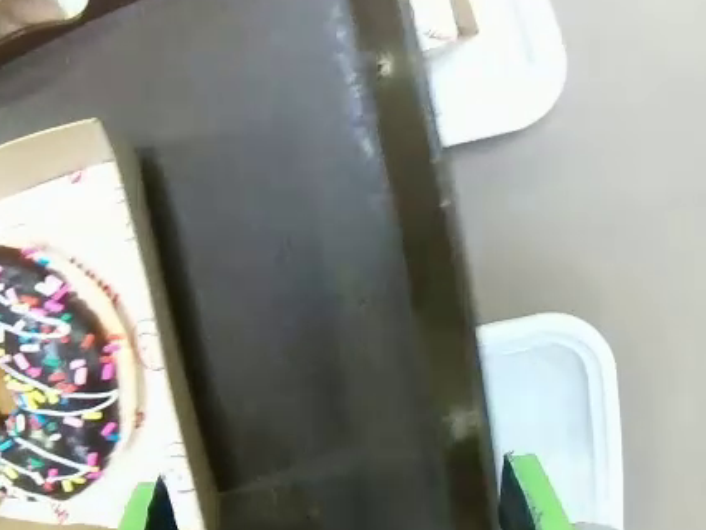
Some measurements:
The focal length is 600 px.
Operator: Which is closer to the camera if you compare the surface at (652, 323) and the surface at (20, 423)?
Robot: surface at (20, 423)
Operator: Determine whether the surface at (594, 274) is positioned farther from the camera than the surface at (58, 98). Answer yes or no.
Robot: Yes
Operator: By what amount is the surface at (463, 115) deeper than the surface at (309, 174) (centimetres)? Number only.
Robot: 16.8
Operator: Between the surface at (309, 174) and the surface at (672, 151), how far is it (centimetres)? Number only.
Robot: 28.6
Operator: Quick one: depth of the surface at (672, 151) (centimetres)? Number only.
Robot: 35.2
Operator: Calculate the distance from the surface at (463, 115) to the surface at (652, 323). Measure in centimetres. Number only.
Robot: 18.7
